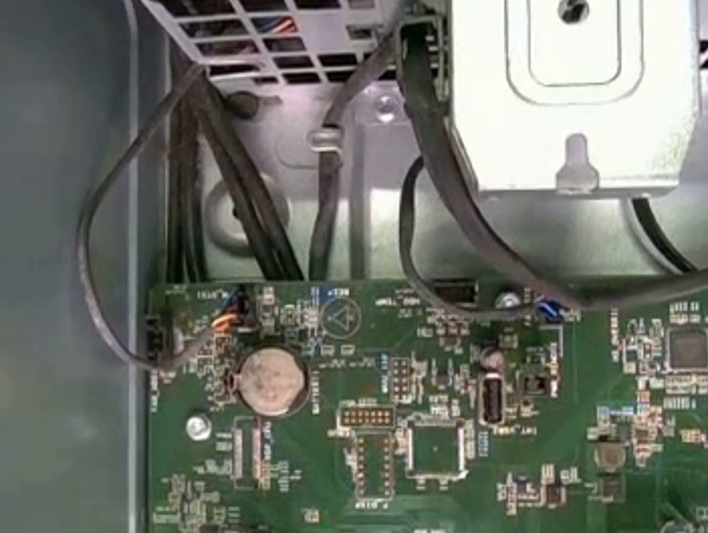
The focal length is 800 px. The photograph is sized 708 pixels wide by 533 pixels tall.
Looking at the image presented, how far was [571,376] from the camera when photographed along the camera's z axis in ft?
0.760

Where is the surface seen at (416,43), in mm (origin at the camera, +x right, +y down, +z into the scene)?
(14, -50, 185)

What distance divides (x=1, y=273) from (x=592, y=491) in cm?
16.8

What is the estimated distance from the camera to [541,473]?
229mm

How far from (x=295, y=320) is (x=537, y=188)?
0.347 ft

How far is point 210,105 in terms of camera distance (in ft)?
0.838

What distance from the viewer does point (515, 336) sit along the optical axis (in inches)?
9.24

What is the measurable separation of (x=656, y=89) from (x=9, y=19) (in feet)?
0.458

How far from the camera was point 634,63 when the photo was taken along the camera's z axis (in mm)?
158

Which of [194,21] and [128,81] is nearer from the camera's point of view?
[194,21]

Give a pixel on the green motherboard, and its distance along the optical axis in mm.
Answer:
[337, 481], 236 mm

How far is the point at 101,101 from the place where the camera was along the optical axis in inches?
9.01

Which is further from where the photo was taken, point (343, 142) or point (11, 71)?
point (343, 142)

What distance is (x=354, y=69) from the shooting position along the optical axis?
0.244 meters

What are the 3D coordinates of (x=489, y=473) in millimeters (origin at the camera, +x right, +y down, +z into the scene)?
(40, 61, 231)

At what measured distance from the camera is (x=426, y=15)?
198 mm

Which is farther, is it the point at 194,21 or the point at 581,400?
the point at 581,400
